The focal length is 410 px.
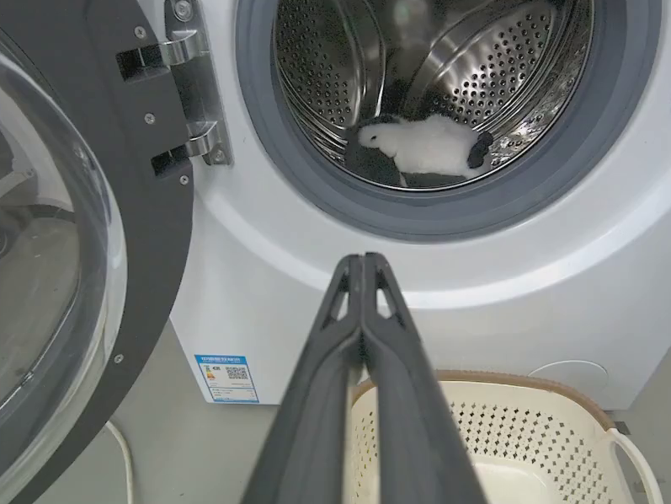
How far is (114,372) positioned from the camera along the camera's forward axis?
0.343 meters

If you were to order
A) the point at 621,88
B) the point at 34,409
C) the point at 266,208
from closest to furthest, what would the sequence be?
the point at 34,409 → the point at 621,88 → the point at 266,208

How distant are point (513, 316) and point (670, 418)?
35.7cm

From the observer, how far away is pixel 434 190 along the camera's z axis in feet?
1.590

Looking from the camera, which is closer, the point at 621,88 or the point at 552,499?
the point at 621,88

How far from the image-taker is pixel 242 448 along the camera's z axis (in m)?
0.596

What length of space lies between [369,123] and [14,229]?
1.514 ft

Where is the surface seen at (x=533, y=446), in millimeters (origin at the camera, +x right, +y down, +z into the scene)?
(250, 247, 513)

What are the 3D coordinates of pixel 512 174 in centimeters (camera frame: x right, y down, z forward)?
(18.9, -8.4, 42.9)

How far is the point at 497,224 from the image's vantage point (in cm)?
41.2

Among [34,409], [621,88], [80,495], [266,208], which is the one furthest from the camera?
[80,495]

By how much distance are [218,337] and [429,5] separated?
0.573 meters

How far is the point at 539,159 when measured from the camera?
1.340 feet

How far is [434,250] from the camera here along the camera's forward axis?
43.9cm

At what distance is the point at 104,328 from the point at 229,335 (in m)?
0.290

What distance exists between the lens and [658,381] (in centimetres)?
61.6

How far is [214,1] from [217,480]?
564 mm

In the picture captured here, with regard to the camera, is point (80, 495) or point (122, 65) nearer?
point (122, 65)

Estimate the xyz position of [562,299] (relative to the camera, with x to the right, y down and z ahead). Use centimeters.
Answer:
(24.8, 5.3, 43.7)

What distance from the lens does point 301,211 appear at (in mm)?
425

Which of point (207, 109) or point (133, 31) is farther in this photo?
point (207, 109)

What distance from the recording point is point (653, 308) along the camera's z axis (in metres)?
0.433

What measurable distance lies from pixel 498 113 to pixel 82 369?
59.1 cm
